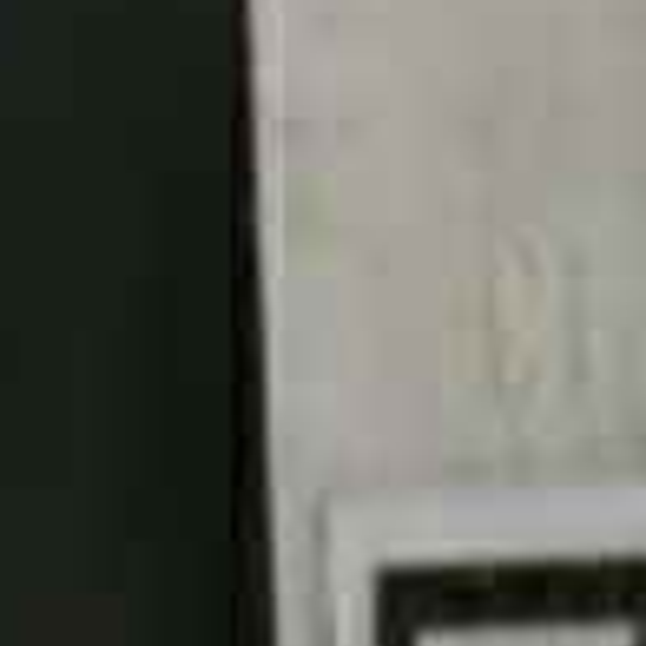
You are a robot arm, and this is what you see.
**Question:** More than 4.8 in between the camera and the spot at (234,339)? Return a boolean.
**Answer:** False

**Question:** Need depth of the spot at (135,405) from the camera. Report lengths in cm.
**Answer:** The spot at (135,405) sits about 9 cm away.

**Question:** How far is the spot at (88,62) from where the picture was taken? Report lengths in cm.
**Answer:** I'd say 9 cm.

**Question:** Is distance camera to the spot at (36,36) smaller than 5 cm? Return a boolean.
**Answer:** False

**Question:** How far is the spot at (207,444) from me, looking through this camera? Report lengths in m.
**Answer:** About 0.09 m.

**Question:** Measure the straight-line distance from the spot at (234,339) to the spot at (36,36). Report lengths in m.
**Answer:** About 0.02 m.

